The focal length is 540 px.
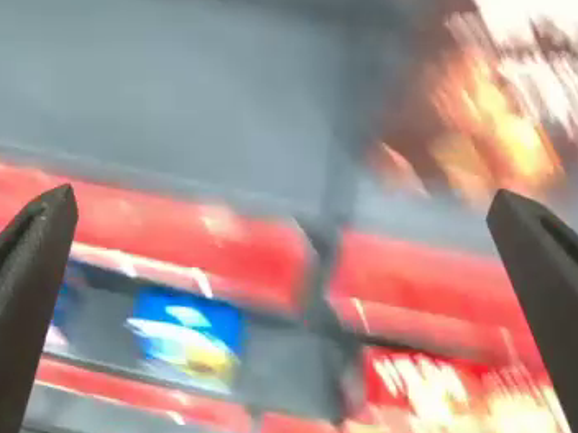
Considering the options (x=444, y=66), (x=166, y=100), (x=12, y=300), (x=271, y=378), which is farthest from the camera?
(x=271, y=378)

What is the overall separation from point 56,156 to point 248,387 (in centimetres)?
39.7

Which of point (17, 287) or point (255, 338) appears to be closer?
point (17, 287)

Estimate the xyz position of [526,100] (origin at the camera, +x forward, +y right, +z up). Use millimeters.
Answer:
(241, 102, 50)

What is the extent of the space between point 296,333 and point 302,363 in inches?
1.35

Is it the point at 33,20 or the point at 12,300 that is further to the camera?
the point at 33,20

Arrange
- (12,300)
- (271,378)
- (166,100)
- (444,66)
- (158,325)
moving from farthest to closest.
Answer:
(271,378), (158,325), (166,100), (444,66), (12,300)

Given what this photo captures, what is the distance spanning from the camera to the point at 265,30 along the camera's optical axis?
1.086 feet

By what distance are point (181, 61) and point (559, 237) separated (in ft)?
0.816

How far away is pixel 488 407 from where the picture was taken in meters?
0.519

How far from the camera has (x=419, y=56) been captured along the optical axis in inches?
9.24

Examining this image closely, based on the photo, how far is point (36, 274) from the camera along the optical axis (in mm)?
96

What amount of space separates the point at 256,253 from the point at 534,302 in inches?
7.13

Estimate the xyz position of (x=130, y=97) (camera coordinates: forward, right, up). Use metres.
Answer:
(0.289, -0.087, 0.065)

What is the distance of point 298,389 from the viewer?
593mm

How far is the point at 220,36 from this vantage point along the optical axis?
32.2 cm

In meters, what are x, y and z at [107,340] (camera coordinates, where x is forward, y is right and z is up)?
(0.569, -0.198, -0.135)

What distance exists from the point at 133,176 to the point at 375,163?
12.9cm

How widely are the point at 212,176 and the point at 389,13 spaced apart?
17.4 cm

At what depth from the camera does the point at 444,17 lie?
0.730 ft

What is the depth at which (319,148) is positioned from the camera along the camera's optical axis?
0.298 m

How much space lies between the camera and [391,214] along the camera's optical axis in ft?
0.935

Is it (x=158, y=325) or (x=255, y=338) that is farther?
(x=255, y=338)
